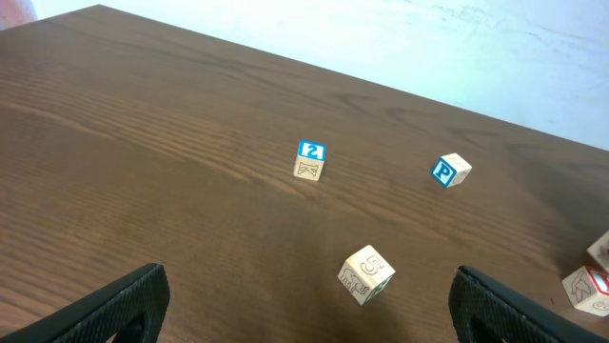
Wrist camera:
Input: How much distance separates the camera from the stray block near (586, 282) (millimetres)?
Output: 282 millimeters
Input: Does the stray block near (586, 282) lie on the left-hand or right-hand side of the gripper?
Output: right
Input: vertical offset of the stray block near (586, 282) from the tool axis in the end effector's frame (millimetres)?
Output: down by 143 millimeters
